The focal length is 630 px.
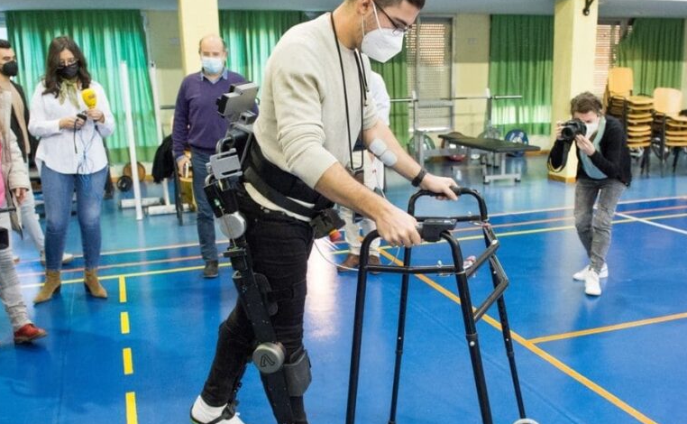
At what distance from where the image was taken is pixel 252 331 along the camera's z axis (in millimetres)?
2310

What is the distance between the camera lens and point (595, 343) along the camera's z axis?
3552 millimetres

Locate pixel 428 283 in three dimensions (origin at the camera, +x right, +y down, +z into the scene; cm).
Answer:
(62, 52, 463)

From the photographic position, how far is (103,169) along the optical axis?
4.13m

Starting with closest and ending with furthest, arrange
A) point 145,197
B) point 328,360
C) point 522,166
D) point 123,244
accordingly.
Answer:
point 328,360
point 123,244
point 145,197
point 522,166

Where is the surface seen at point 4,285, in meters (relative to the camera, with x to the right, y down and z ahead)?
(-1.92, 0.42, 3.50)

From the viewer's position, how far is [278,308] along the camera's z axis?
211 cm

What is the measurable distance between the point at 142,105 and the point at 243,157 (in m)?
8.33

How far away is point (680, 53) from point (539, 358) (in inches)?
472

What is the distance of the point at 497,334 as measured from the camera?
3.68 meters

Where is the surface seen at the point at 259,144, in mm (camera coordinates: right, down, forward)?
(-270, -215, 2016)

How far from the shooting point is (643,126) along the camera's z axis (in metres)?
9.50

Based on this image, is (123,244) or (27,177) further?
(123,244)

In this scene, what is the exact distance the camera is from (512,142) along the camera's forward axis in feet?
29.7

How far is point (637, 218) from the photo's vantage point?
21.6ft

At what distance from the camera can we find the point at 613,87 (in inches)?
397

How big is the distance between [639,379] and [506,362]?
0.62 m

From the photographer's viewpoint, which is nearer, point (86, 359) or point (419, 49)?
point (86, 359)

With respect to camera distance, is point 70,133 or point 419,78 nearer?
point 70,133

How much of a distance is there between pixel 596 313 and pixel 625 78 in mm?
7279

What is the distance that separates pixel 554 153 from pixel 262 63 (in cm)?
686

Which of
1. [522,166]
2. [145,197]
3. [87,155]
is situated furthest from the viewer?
[522,166]

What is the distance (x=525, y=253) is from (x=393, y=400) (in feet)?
10.1
